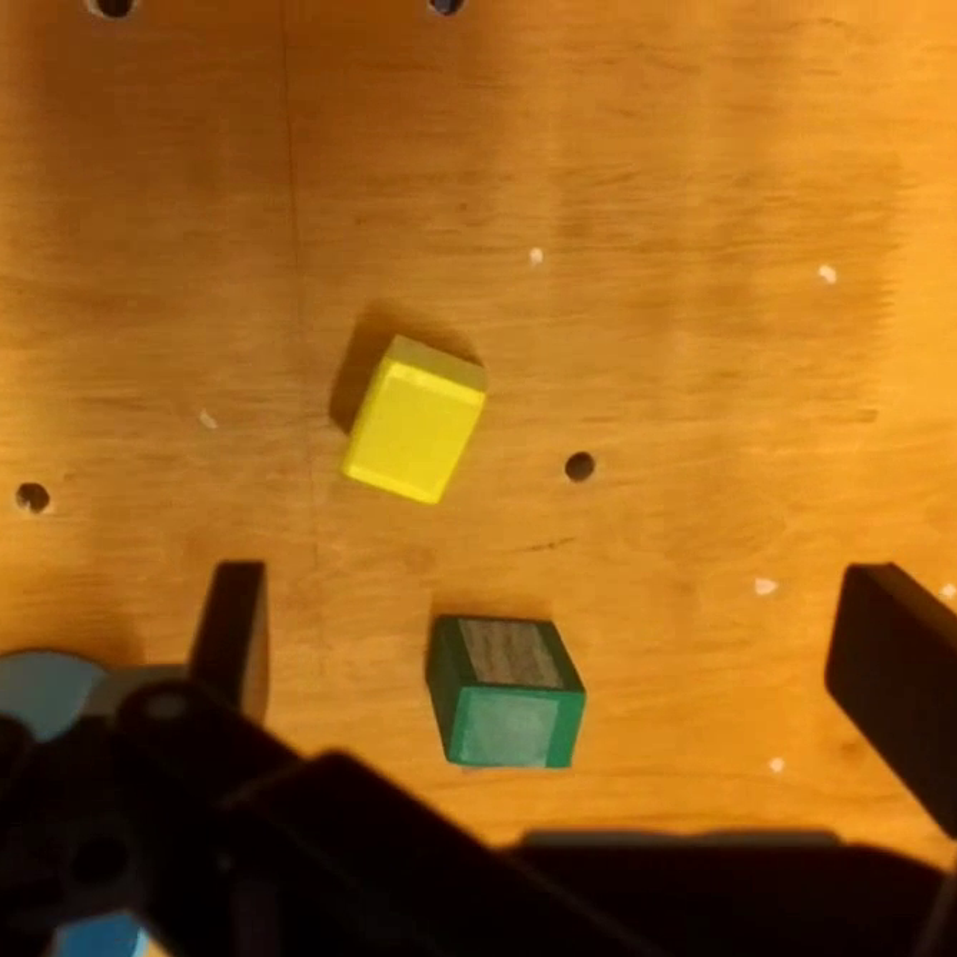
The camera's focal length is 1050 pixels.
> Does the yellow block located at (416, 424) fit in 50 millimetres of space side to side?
yes
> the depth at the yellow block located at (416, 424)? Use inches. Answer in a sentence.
Relative to the camera, the yellow block located at (416, 424) sits at a depth of 10.3 inches.
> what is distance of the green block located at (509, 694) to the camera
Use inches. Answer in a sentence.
From where the picture was taken, the green block located at (509, 694) is about 11.0 inches away.
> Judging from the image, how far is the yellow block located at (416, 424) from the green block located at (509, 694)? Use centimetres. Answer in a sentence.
Measured point to point, the yellow block located at (416, 424) and the green block located at (509, 694) are 7.7 centimetres apart.
